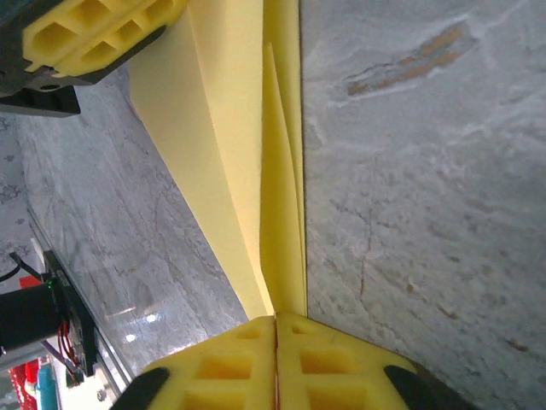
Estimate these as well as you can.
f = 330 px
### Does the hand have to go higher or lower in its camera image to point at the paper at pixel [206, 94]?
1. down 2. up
2

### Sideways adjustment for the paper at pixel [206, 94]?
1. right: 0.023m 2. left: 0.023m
2

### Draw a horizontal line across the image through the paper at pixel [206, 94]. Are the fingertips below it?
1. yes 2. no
1

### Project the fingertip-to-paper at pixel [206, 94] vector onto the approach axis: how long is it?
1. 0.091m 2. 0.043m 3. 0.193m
2

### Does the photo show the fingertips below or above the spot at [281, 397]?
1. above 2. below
1

